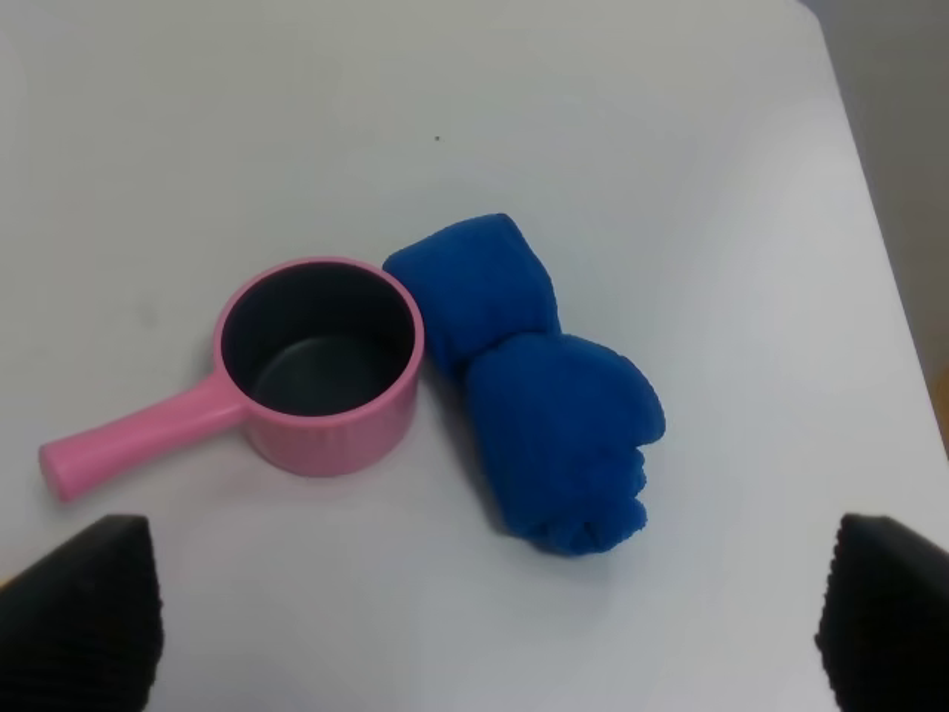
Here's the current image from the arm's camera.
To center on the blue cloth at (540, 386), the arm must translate right.
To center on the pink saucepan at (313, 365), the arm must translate left.
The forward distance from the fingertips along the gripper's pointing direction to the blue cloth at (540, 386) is 0.226 metres.
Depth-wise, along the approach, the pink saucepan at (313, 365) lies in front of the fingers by 0.290 metres.
